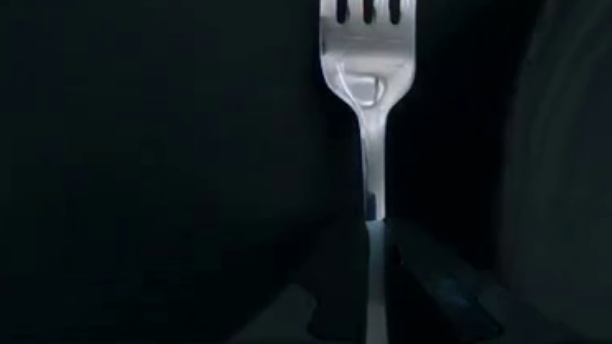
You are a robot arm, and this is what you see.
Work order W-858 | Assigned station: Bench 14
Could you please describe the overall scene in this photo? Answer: A shiny silver fork lies upright in the view against a very dark background, with the ends of its tines cut off at the top edge. A dim, rounded shape is at the right, and dark grey shapes that may be the gripper's fingers appear along the bottom.
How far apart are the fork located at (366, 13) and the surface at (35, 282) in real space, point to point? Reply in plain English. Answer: I get 9.0 centimeters.
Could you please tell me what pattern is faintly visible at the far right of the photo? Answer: There are faint, curved bands there.
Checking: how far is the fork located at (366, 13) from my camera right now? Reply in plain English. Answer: Roughly 12.0 centimeters from the viewpoint.
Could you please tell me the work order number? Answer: The work order number is W-858.
